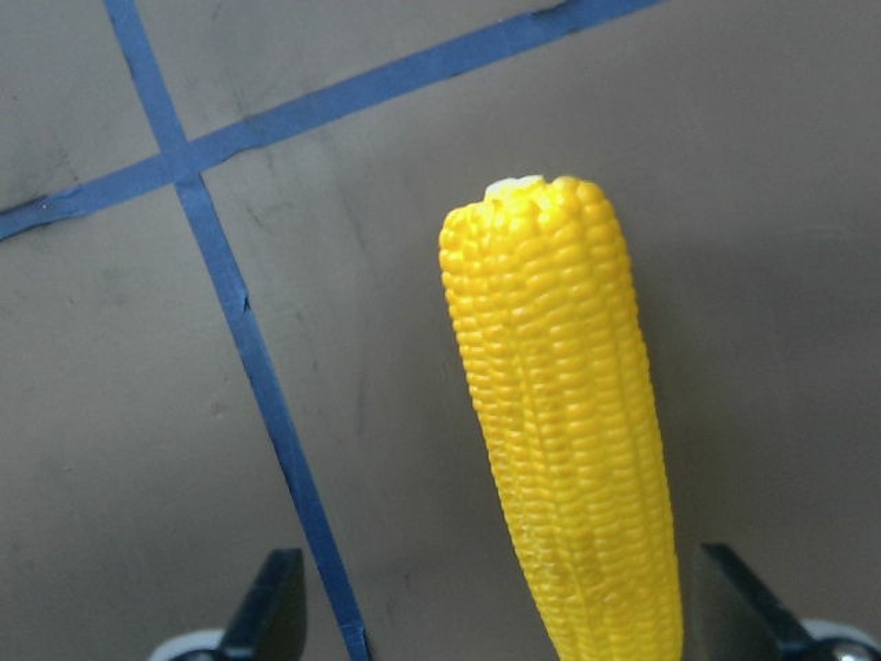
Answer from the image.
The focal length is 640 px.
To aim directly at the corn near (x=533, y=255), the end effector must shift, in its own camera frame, up.
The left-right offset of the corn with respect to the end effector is 1 centimeter right.
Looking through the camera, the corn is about 16 centimeters away.
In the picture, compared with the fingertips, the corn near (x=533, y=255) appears higher.
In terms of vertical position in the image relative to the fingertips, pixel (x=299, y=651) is further down.
